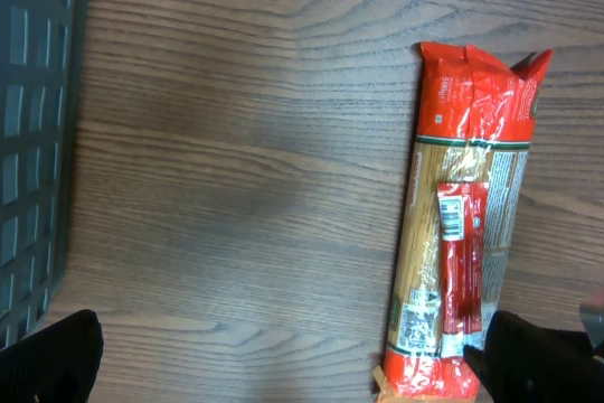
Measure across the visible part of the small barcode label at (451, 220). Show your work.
Actual size ≈ 3.3 cm
Opposite edges: (450, 196), (453, 239)
Size in pixels = √((453 - 450)² + (239 - 196)²) = 43 px
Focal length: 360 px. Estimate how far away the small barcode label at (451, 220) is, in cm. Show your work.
Depth = focal length · actual size / size in pixels = 360 · 3.3 / 43 = 27.6 cm
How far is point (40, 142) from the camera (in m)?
0.23
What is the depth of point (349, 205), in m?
0.30
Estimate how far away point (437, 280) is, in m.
0.29
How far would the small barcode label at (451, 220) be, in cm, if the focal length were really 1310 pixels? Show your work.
Depth = focal length · actual size / size in pixels = 1310 · 3.3 / 43 = 100.5 cm
